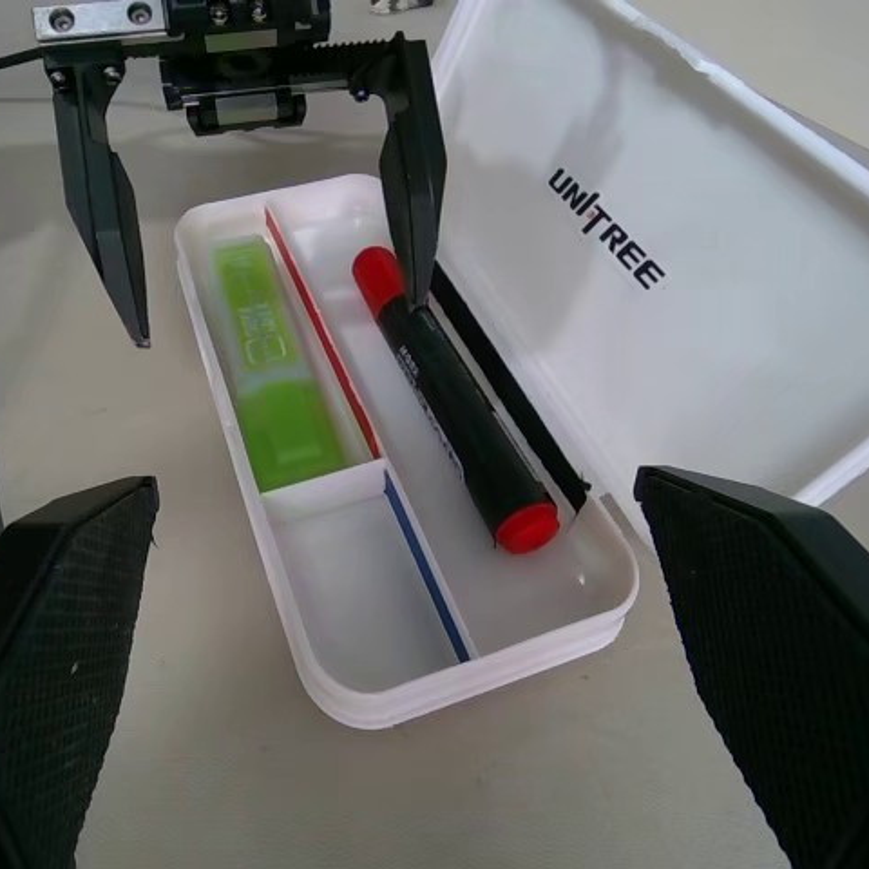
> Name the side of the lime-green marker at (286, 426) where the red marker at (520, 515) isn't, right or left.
left
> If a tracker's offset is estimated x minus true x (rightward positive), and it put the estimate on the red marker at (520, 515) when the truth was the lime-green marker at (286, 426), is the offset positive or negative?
positive
